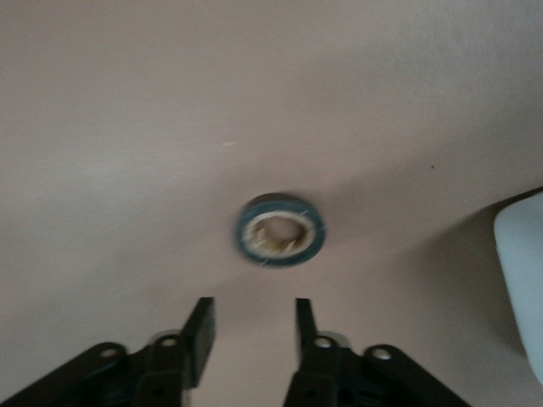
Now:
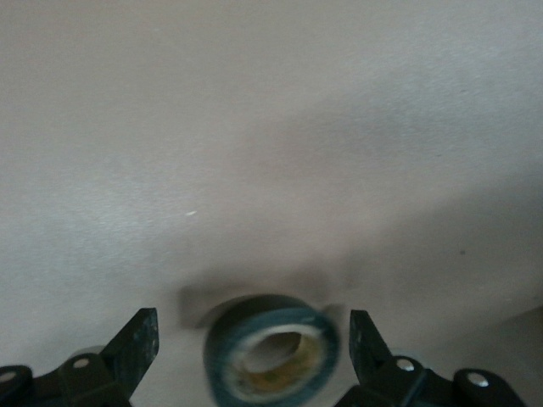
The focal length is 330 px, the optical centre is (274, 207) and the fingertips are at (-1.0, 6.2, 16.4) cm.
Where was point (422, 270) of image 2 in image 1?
[401, 181]
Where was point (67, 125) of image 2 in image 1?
[129, 81]
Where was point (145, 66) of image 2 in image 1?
[188, 30]
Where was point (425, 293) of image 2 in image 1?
[403, 197]
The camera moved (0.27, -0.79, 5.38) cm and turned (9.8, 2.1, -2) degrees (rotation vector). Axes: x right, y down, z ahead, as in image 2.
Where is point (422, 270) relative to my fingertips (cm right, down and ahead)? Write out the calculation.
In image 1: (401, 181)
Lens distortion: small
With the camera's turn undone = (401, 181) rotated by (-9.8, -2.1, 2) degrees = (387, 242)
Disparity in x = 387 - 422 = -35 px
Pixels from centre = 387 - 274 = 113 px
Depth = (focal length × move right - pixels from centre × move ahead) / disparity = (330 × 0.27 - 113 × 5.38) / (-35) = (89.1 - 607.94) / (-35) = -518.84 / (-35) = 14.8 cm
Right of the camera = (x - centre x) × depth / focal length = (422 - 274) × 14.8 / 330 = 6.6 cm
Down from the camera = (y - centre y) × depth / focal length = (270 - 207) × 14.8 / 330 = 2.8 cm
Offset = (right, down, depth) - fingertips = (6.6, 2.8, 14.8) - (-1.0, 6.2, 16.4) = (7.6, -3.4, -1.6) cm
Between the fingers? no
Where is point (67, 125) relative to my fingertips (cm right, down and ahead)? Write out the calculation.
In image 1: (129, 81)
Lens distortion: small
With the camera's turn undone = (129, 81) rotated by (-9.8, -2.1, 2) degrees = (125, 136)
Disparity in x = 125 - 67 = 58 px
Pixels from centre = 125 - 274 = -149 px
Depth = (focal length × move right - pixels from centre × move ahead) / disparity = (330 × 0.27 - (-149) × 5.38) / 58 = (89.1 - (-801.62)) / 58 = 890.72 / 58 = 15.4 cm
Right of the camera ≈ -9.8 cm
Down from the camera ≈ -3.9 cm
Offset = (right, down, depth) - fingertips = (-9.8, -3.9, 15.4) - (-1.0, 6.2, 16.4) = (-8.8, -10.1, -1.0) cm
Between the fingers? no
